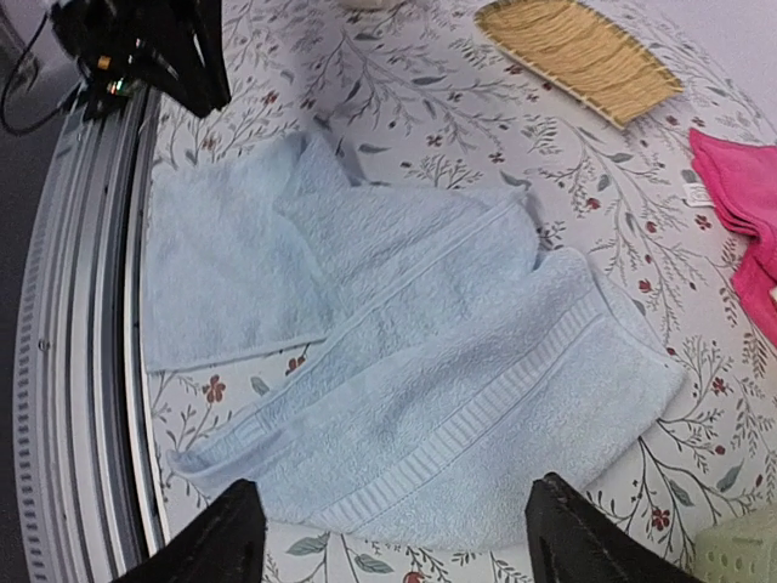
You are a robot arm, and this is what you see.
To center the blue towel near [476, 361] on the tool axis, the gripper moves 5 cm to the right and 6 cm down.
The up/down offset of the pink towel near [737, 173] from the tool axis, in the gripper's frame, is 7 cm up.
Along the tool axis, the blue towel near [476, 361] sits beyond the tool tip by 15 cm.
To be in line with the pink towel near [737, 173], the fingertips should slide 32 cm to the right.
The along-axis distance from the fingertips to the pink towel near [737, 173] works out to 23 cm.
